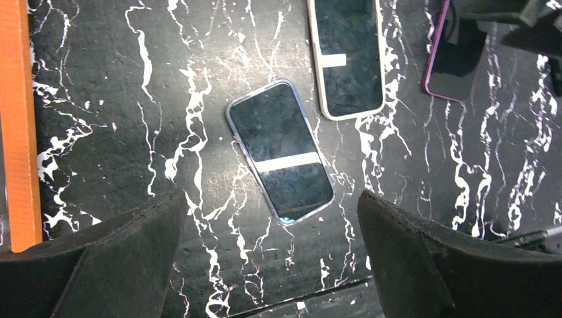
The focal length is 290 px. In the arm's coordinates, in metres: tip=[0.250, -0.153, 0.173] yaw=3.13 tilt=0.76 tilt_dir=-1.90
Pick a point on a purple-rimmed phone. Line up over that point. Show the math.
Purple-rimmed phone: at (459, 39)
Going straight down, the gripper lands at: (230, 155)
Gap right in the picture ≈ 0.274 m
Gap up in the picture ≈ 0.132 m
Picture right, in the arm's axes = (cos(yaw), sin(yaw)) = (cos(3.13), sin(3.13)) = (-1.000, 0.012)
Picture up, in the arm's axes = (-sin(yaw), cos(yaw)) = (-0.012, -1.000)
Move = gap right × picture right + gap up × picture up = 0.274 × (-1.000, 0.012) + 0.132 × (-0.012, -1.000) = (-0.276, -0.129) m
New position = tip + move = (0.250, -0.153) + (-0.276, -0.129) = (-0.026, -0.282) m
Distance to move = √((-0.276)² + (-0.129)²) = 0.305 m
Lined up to begin with (within 0.02 m)? 0.305 ≥ 0.02, so no
